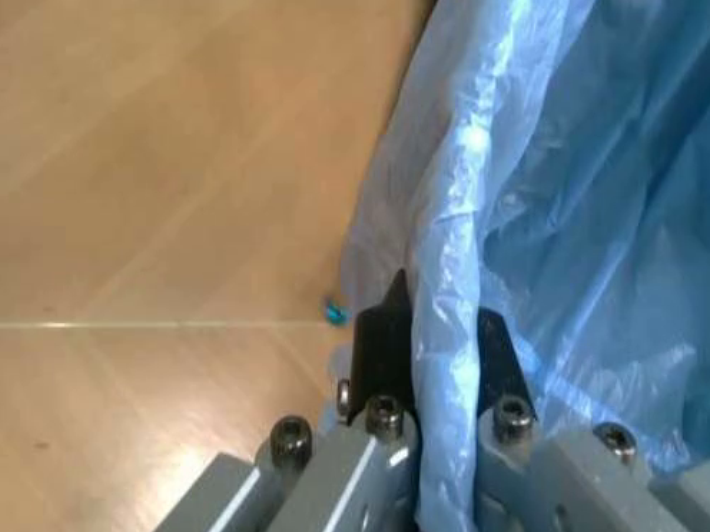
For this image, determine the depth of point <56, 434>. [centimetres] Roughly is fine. Close to 45cm.
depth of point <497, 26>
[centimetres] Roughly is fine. Point <497, 26> sits about 12cm away.
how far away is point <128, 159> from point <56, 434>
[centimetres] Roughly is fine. My estimate is 24cm.
